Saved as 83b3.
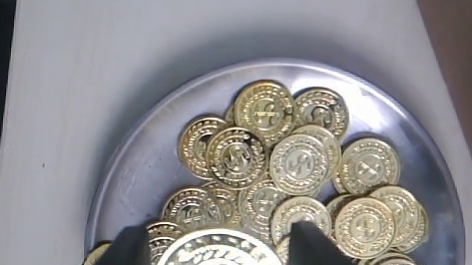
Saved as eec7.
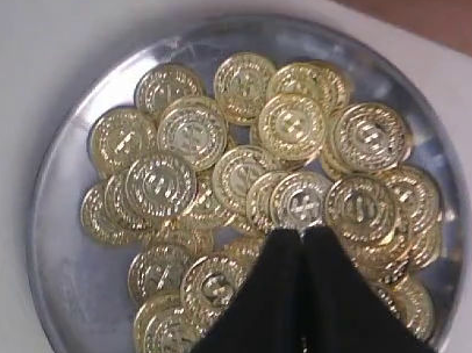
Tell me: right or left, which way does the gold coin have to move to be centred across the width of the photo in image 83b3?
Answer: left
